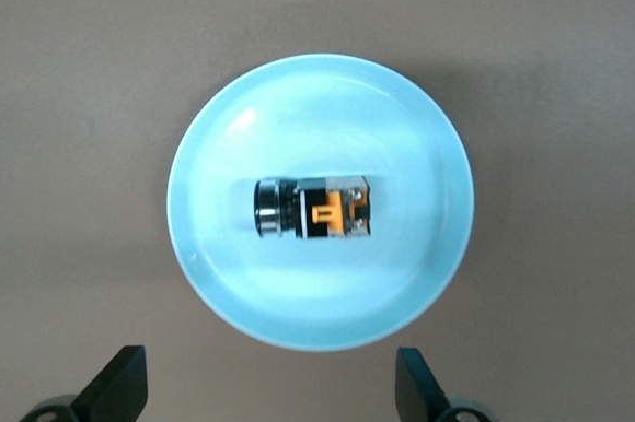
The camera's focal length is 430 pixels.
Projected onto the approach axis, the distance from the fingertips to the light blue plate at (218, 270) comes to 115 mm.
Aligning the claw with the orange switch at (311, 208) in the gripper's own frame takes 18 mm to the right and 57 mm up.
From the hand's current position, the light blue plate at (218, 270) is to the left.
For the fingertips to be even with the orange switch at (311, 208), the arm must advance 79 mm.
